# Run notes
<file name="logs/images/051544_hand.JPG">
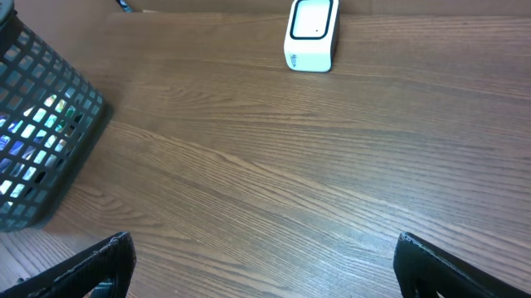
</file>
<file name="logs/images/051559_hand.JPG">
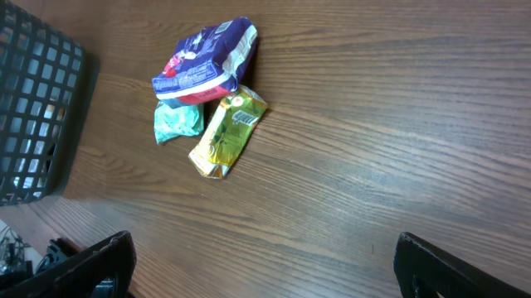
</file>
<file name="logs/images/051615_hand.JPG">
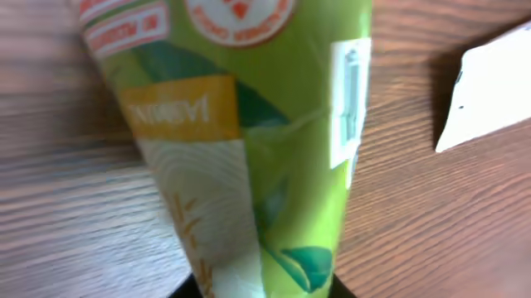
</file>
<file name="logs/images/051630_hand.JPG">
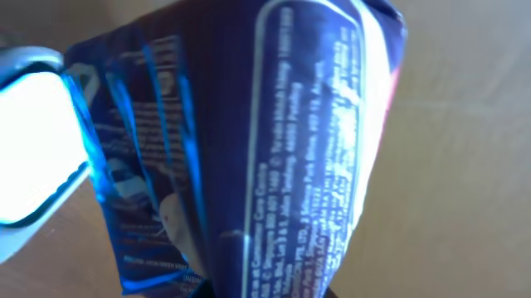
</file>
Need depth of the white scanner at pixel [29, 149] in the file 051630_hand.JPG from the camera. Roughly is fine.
That's 149 millimetres.
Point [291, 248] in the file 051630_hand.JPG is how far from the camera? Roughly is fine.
Roughly 67 millimetres.
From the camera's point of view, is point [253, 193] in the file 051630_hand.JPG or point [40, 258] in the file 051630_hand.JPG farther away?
Point [40, 258] in the file 051630_hand.JPG is deeper.
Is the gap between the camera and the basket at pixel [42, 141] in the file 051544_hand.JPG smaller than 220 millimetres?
No.
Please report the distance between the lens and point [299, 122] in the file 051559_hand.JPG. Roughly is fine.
Roughly 374 millimetres from the viewpoint.
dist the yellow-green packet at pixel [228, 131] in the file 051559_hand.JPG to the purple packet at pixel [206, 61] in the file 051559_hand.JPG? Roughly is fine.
They're about 97 millimetres apart.
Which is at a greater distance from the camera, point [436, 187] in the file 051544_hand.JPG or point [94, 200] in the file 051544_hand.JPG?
point [94, 200] in the file 051544_hand.JPG
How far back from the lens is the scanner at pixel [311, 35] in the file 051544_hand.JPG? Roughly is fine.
It's 491 millimetres away.
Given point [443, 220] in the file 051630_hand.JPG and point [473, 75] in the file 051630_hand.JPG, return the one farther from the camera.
Point [443, 220] in the file 051630_hand.JPG lies farther out.
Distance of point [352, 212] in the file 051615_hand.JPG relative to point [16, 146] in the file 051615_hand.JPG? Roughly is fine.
The distance is about 170 millimetres.
